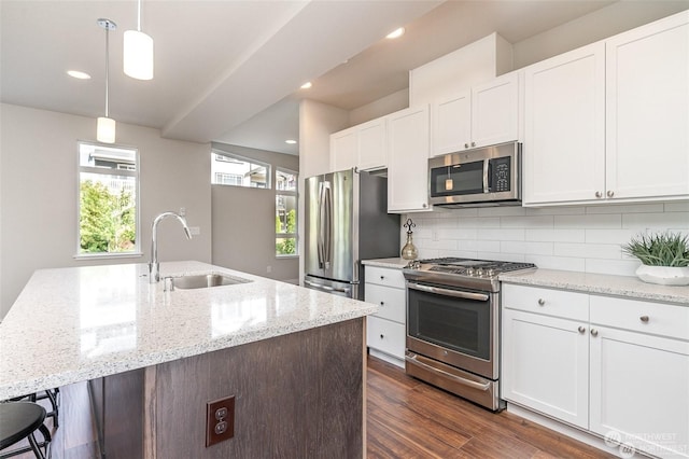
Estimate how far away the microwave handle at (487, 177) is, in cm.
248.4
